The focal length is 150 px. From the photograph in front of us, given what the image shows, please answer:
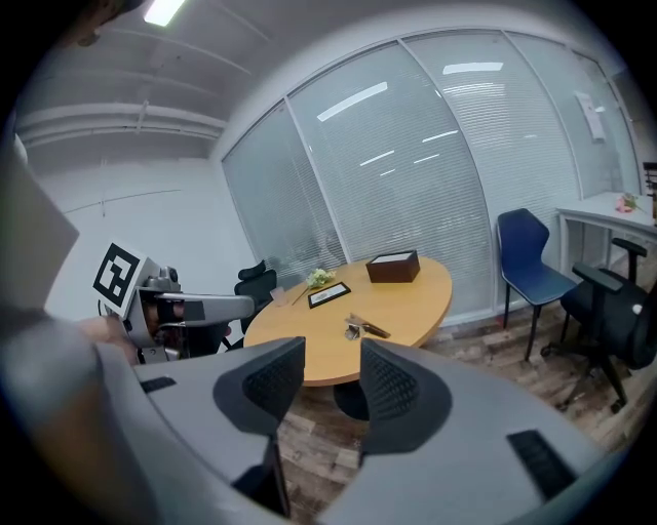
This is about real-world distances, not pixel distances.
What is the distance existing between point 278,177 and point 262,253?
2.731ft

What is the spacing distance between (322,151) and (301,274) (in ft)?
3.668

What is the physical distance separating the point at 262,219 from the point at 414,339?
1.625m

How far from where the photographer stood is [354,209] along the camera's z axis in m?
1.119

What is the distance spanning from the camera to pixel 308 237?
4.459ft

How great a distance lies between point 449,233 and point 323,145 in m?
1.123

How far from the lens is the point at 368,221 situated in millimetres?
1110

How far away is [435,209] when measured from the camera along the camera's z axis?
2.951ft

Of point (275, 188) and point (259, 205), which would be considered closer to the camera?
point (275, 188)

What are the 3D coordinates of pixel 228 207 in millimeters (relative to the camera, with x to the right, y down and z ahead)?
(-1226, -640, 1582)

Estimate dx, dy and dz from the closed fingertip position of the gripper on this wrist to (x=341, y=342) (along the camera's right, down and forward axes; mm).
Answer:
(32, 170, 290)

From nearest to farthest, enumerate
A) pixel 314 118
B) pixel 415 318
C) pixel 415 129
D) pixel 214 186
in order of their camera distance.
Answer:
pixel 415 318 < pixel 415 129 < pixel 314 118 < pixel 214 186

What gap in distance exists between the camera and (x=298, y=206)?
129.8 centimetres

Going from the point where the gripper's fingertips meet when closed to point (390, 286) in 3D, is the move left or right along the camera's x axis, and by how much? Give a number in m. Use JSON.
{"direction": "right", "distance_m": 0.249}

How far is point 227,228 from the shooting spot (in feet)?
5.204

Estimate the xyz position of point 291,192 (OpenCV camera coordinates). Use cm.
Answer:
(-36.3, -61.4, 127.9)

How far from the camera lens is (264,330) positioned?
607 mm

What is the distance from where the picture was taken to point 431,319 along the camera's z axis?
34.8cm

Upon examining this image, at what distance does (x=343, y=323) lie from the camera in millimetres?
483

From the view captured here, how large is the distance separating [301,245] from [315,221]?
273 millimetres

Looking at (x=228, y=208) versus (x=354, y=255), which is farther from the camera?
(x=228, y=208)

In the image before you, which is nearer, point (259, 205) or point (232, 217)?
point (259, 205)

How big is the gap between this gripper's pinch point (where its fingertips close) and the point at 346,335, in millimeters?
348

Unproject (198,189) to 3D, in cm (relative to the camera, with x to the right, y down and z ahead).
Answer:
(-157.4, -85.7, 139.6)

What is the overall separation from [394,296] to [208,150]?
2637 millimetres

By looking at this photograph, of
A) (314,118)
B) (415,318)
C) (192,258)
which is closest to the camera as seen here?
(415,318)

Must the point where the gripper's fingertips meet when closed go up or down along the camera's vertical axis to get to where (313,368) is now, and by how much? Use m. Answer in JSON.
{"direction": "down", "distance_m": 0.208}
